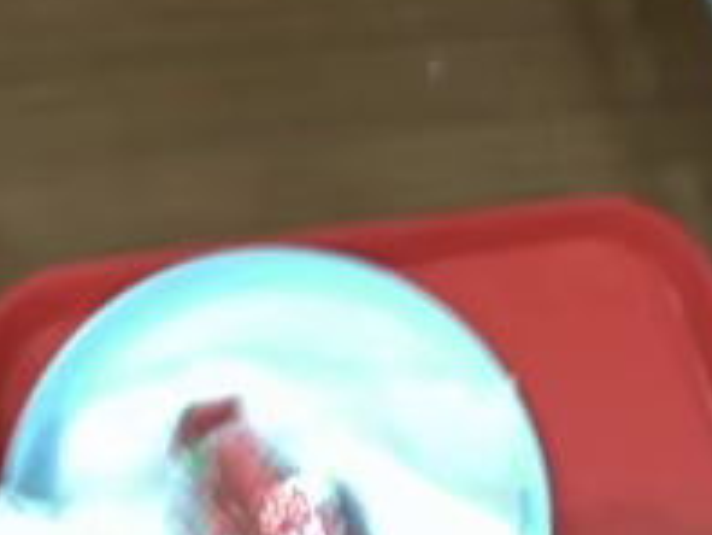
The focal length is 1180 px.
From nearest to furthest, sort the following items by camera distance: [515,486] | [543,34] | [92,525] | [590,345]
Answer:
[92,525]
[515,486]
[590,345]
[543,34]

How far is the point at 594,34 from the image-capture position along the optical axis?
52.9 centimetres

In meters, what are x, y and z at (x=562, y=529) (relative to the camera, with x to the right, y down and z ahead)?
(0.077, 0.098, 0.431)

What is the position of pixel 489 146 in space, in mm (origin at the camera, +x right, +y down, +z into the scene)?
(57, -51, 495)

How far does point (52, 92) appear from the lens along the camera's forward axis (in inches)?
18.26

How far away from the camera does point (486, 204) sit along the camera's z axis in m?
0.483

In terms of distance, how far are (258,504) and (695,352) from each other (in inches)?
7.66

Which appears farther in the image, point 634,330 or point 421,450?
point 634,330

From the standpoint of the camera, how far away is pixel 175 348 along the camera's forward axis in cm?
42.5

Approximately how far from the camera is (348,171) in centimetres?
47.6

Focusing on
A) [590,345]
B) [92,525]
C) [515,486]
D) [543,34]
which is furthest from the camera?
[543,34]

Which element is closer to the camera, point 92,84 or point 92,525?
point 92,525

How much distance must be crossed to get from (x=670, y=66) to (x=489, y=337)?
0.546ft

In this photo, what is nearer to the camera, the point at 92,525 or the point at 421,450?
the point at 92,525

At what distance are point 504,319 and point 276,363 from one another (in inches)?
3.68

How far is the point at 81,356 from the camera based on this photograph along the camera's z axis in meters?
0.409

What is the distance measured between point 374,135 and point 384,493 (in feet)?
0.492

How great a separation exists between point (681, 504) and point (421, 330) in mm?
122

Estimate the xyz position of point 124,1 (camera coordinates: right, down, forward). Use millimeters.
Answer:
(-94, -108, 487)

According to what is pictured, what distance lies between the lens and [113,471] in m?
0.404

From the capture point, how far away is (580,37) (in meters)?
0.527

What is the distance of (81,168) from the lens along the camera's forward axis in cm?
45.4
